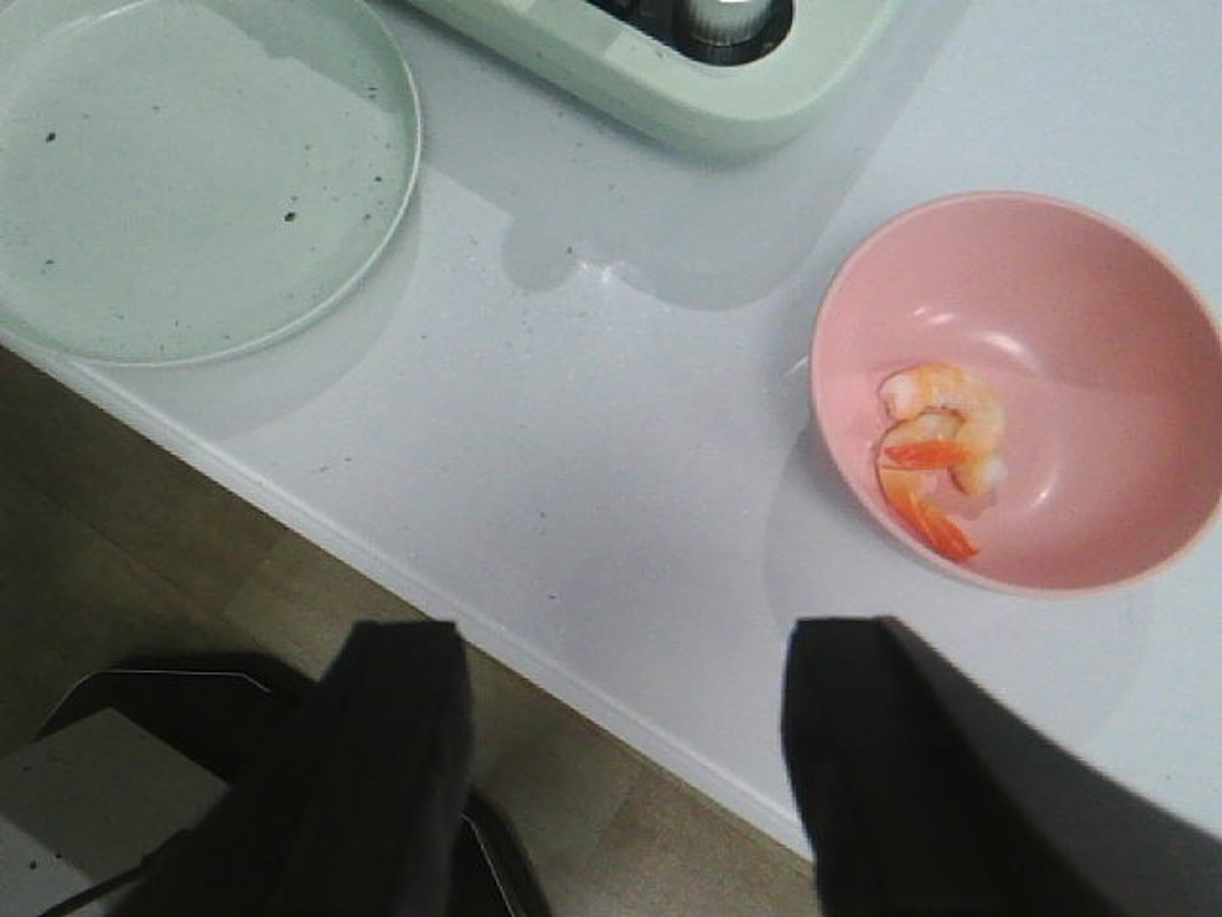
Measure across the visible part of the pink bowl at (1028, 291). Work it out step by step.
True size ≈ 13.1 cm
Edge pixels: (1016, 193), (1016, 591)
Size in pixels = 591 - 193 = 398 px
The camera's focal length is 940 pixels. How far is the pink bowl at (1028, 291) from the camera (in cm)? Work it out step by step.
Distance = focal length * true size / size in pixels = 940 * 13.1 / 398 = 30.9 cm
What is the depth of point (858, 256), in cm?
30.4
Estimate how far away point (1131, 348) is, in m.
0.325
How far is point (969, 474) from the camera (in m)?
0.329
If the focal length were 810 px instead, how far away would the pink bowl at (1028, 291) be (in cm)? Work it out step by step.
Distance = focal length * true size / size in pixels = 810 * 13.1 / 398 = 26.7 cm
